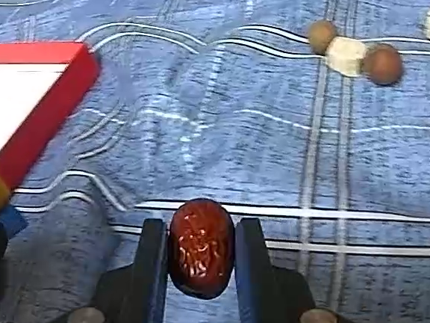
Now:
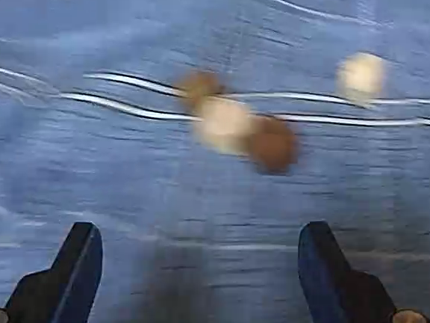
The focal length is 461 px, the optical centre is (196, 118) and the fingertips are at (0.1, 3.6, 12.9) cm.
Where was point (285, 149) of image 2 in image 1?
[394, 70]
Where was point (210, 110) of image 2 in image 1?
[336, 46]
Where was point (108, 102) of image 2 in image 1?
[254, 45]
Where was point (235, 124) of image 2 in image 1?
[356, 53]
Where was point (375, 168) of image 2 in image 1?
out of view
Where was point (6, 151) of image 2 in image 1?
[178, 80]
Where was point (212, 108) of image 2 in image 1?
[337, 44]
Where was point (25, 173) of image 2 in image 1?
[197, 93]
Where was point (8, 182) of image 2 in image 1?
[184, 100]
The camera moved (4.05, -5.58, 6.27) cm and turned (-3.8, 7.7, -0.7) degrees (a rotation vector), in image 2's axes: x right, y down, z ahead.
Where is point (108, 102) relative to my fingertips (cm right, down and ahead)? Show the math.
Match in image 1: (254, 45)
Lens distortion: small
Corrected for the turn = (254, 45) rotated by (3.8, -7.7, 0.7) degrees = (193, 14)
Shift in y = 14 - 102 = -88 px
Pixels from centre = 14 - 118 = -104 px
Depth = (focal length · move down - pixels from centre · move ahead) / shift = (461 · (-5.58) - (-104) · 6.27) / (-88) = (-2572.38 - (-652.08)) / (-88) = -1920.3 / (-88) = 21.8 cm
Right of the camera = (x - centre x) · depth / focal length = (108 - 196) · 21.8 / 461 = -4.2 cm
Down from the camera = (y - centre y) · depth / focal length = (102 - 118) · 21.8 / 461 = -0.8 cm
From the fingertips = (right, down, depth) - fingertips = (-4.2, -0.8, 21.8) - (0.1, 3.6, 12.9) = (-4.3, -4.4, 8.9) cm
If I closed now, would that point be between the fingertips? no
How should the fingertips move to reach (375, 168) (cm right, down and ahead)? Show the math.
Match in image 1: out of view, so can't triangulate
Depth ≈ 17.8 cm
Right of the camera ≈ 7.3 cm
Down from the camera ≈ 2.0 cm
From the fingertips = (right, down, depth) - fingertips = (7.3, 2.0, 17.8) - (0.1, 3.6, 12.9) = (7.2, -1.6, 4.9) cm
If I closed now, would that point be between the fingertips? no
